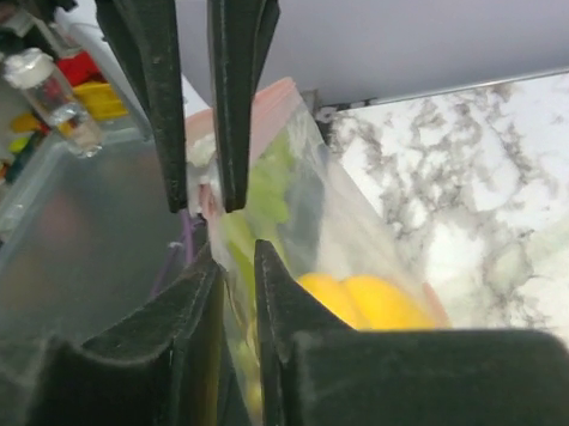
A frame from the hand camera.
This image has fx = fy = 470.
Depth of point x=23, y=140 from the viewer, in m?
2.416m
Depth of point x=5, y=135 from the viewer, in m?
2.479m
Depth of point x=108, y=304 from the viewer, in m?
0.591m
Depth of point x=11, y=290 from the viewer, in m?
0.670m
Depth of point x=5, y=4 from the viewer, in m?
2.360m
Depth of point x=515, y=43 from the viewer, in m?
0.640m
